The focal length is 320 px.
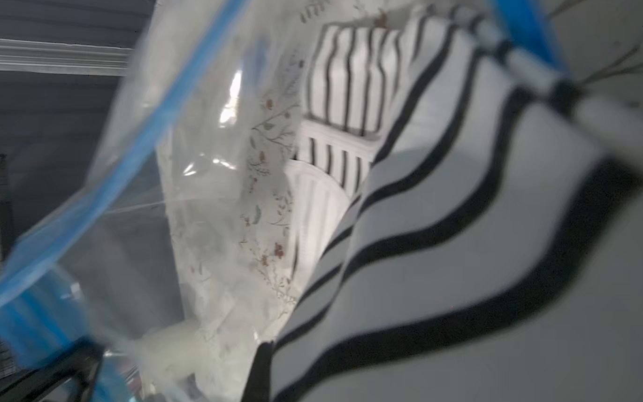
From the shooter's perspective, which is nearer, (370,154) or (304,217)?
(370,154)

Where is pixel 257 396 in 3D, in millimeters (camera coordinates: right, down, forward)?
(-15, 42, 74)

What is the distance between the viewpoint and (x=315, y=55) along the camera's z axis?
199 mm

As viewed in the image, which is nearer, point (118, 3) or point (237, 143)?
point (237, 143)

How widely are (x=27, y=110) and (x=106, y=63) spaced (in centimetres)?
18.5

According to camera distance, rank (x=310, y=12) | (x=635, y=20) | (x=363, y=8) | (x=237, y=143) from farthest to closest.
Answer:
1. (x=237, y=143)
2. (x=310, y=12)
3. (x=363, y=8)
4. (x=635, y=20)

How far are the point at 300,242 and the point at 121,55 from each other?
708 millimetres

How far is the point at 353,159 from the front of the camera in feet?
0.608

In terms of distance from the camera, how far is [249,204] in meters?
0.360

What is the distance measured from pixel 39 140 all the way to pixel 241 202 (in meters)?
0.545

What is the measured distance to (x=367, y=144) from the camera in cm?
17.7

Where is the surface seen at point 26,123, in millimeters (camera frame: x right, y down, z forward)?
(-608, -149, 576)

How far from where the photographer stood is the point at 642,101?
122 millimetres

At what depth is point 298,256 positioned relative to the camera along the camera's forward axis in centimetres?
28.3

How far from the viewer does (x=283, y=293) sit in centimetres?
33.2

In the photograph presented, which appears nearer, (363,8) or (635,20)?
(635,20)

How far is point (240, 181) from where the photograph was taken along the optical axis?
0.369 m

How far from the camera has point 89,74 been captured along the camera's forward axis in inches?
25.67

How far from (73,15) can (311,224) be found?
66.2 centimetres

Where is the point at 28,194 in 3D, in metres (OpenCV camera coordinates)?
(-0.589, -0.012, 0.570)

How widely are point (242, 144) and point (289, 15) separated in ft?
0.472

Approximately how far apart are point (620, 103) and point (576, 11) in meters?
0.036

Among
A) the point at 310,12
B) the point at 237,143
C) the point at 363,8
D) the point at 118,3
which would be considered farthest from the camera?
the point at 118,3
